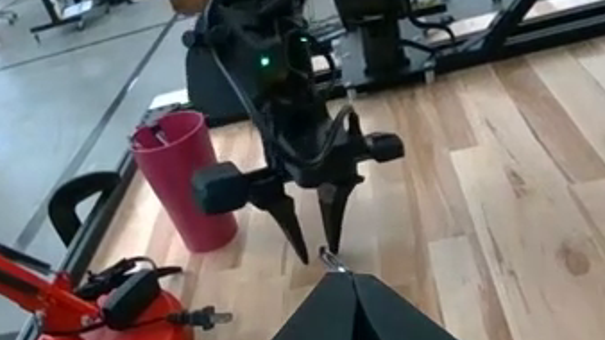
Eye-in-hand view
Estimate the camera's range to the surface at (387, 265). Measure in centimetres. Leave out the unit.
50.7
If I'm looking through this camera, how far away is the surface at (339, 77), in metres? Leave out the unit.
0.849
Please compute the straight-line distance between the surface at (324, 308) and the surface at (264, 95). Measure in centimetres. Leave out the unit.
36.0
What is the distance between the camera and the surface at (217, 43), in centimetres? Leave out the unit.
43.1
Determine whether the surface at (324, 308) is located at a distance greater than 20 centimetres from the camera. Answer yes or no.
No
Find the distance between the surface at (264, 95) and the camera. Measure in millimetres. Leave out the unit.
439
